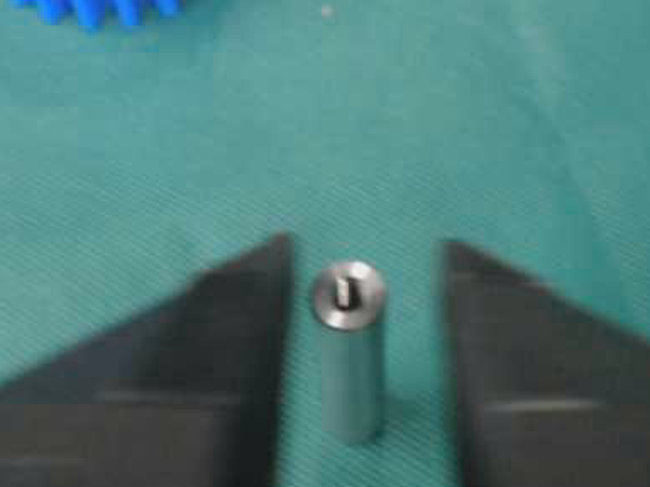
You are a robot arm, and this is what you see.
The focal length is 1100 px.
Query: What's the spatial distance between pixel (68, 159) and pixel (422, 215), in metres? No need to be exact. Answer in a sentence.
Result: The Euclidean distance from pixel (68, 159) to pixel (422, 215) measures 0.08 metres.
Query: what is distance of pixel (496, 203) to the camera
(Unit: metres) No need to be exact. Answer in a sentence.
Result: From where the picture was taken, pixel (496, 203) is about 0.22 metres away.
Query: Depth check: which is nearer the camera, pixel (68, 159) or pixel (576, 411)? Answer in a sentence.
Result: Comparing pixel (68, 159) with pixel (576, 411), the nearer to the camera is pixel (576, 411).
